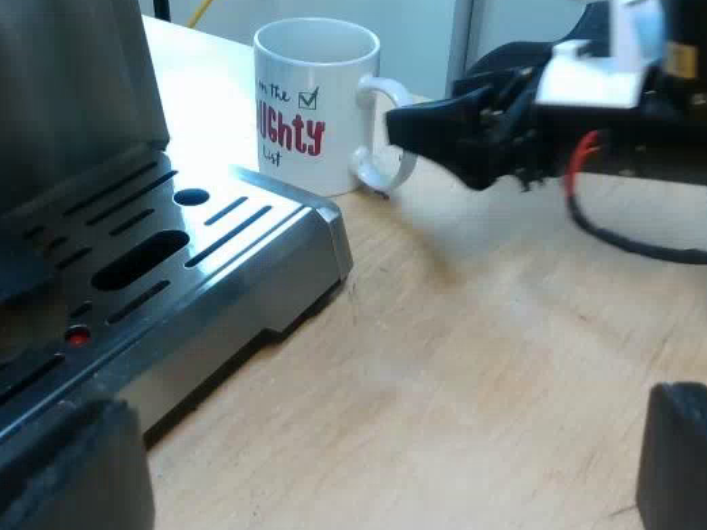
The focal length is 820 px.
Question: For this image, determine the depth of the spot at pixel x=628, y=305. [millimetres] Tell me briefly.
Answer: Maybe 465 millimeters.

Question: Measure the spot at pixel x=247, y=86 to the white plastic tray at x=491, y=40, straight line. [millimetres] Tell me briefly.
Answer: No white plastic tray in view, so I can't say.

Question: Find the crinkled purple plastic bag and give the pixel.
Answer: This photo doesn't show any crinkled purple plastic bag.

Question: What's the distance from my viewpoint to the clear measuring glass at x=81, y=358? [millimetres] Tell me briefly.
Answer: I can't see the clear measuring glass here.

